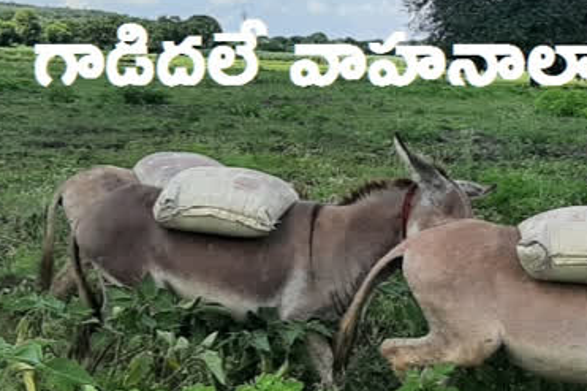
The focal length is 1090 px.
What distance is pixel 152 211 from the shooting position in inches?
218

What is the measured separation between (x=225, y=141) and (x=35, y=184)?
205 inches

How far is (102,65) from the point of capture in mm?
35007

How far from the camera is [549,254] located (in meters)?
4.26

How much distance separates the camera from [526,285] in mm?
4422

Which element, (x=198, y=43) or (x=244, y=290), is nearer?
(x=244, y=290)

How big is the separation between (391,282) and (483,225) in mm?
1321

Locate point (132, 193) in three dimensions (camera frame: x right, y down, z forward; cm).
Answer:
(-85, -1, 571)

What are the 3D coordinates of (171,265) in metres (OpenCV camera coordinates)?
(-0.61, 0.35, 5.45)

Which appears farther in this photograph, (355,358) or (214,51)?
(214,51)

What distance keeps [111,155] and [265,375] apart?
11418mm

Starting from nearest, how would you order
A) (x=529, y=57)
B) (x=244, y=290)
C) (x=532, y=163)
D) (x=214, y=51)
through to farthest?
(x=244, y=290) → (x=532, y=163) → (x=214, y=51) → (x=529, y=57)

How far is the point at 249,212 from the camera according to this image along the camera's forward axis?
514cm

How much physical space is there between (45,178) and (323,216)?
7928 mm

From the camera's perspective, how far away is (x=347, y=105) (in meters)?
26.0

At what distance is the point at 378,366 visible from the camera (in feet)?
17.9

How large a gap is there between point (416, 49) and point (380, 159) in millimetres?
29360

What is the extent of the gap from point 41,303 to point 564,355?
223cm

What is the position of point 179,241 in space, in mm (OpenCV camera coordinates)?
(-570, 230, 5442)

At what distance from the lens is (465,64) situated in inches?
1741

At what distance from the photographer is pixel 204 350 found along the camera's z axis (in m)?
4.74

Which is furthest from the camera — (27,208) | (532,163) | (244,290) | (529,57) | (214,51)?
(529,57)
